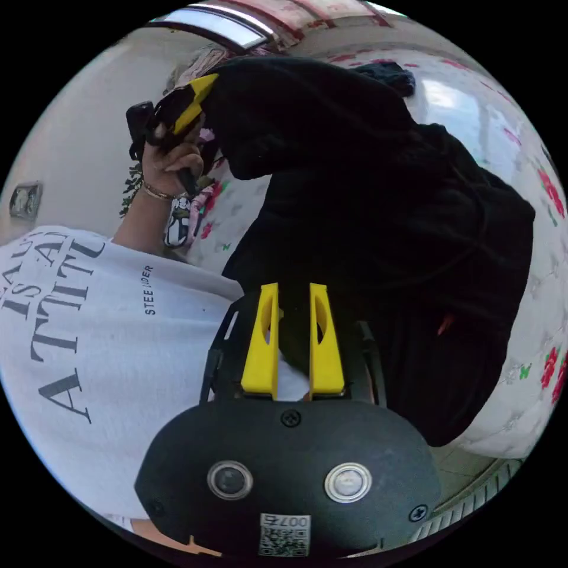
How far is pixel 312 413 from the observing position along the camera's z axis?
0.143 feet

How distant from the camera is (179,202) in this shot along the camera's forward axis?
1.762ft

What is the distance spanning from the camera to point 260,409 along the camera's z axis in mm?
45

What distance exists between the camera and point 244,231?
1.402 ft

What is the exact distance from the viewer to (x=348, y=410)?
0.142 feet

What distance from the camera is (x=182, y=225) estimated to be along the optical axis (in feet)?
1.860

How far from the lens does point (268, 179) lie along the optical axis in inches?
16.07

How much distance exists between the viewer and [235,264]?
15.00 inches
